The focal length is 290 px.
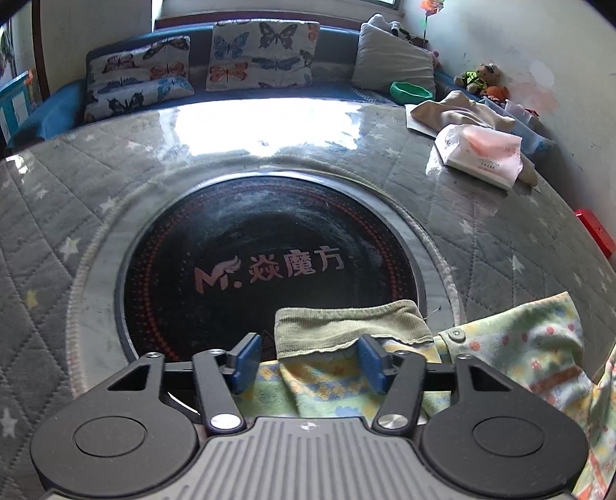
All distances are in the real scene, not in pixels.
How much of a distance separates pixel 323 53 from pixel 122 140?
159.7 centimetres

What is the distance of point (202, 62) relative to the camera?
3.879ft

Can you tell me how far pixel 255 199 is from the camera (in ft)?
0.818

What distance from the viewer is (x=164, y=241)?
0.679ft

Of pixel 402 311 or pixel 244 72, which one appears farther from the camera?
pixel 244 72

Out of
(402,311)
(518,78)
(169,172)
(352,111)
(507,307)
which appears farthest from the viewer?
(518,78)

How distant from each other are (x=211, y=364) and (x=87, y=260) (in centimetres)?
17.7

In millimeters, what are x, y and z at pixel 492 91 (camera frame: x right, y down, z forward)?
(1128, -1109, 1245)

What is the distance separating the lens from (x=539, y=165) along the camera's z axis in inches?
45.71

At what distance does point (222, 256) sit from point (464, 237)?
0.228m

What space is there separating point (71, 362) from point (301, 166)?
27.5 centimetres

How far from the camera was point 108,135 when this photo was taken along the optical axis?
299mm

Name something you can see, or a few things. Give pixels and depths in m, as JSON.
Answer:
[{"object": "cuff", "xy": [347, 331], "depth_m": 0.170}, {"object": "garment", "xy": [539, 346], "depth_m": 0.174}]

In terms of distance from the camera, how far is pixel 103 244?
19.4 cm

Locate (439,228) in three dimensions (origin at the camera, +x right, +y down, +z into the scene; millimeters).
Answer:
(126, -41, 258)

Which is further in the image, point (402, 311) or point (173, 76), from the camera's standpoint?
point (173, 76)

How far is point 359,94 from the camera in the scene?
1378 mm

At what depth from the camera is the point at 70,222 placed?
0.659 ft
